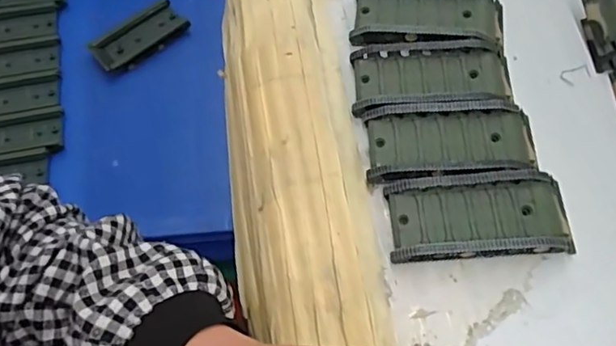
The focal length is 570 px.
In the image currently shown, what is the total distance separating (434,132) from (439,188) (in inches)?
1.44

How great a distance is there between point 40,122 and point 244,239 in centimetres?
33.1

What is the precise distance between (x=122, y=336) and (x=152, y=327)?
1.4cm

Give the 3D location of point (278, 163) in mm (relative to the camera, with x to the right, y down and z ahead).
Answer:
(-17, -6, 337)

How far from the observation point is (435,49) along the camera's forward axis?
353 mm

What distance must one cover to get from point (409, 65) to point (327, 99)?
0.06 m

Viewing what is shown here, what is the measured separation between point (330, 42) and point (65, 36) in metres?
0.35

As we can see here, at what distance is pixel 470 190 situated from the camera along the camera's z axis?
317 mm

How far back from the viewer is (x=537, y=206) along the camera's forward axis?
310 mm

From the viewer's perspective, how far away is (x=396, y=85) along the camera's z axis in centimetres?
35.1

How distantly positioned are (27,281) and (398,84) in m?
0.23

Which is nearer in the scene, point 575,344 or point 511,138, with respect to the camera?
point 575,344

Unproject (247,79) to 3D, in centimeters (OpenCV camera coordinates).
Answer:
(-3.9, -6.0, 36.5)

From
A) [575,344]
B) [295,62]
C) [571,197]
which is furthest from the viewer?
[295,62]

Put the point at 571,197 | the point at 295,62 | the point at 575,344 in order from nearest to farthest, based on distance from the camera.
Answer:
the point at 575,344
the point at 571,197
the point at 295,62

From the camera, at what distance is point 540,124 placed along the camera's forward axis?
1.134ft

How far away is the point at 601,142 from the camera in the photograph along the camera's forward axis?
33.8cm

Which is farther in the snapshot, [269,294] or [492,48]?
[492,48]

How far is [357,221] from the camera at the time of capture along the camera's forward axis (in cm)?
31.9

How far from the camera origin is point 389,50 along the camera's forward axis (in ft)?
1.17

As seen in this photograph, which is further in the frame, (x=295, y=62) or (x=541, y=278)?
(x=295, y=62)

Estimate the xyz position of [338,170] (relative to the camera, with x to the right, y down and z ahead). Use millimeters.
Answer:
(18, -1, 331)

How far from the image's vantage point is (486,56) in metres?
0.35
